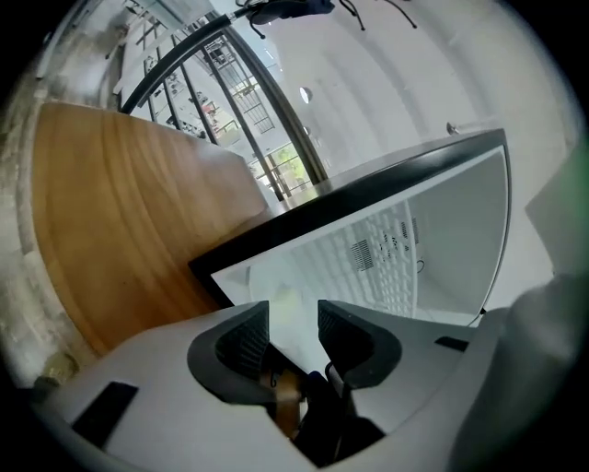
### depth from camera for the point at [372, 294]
Approx. 33.4 cm.

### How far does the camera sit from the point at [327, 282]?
Approx. 33.3 cm.

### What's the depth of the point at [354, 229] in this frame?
Approx. 28.1 cm.

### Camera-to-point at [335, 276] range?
Approx. 32.6 cm.

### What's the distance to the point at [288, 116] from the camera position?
Approx. 49.6 cm.

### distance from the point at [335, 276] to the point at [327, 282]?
Approx. 2.7 cm.

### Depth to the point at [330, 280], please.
Approx. 33.1 cm.

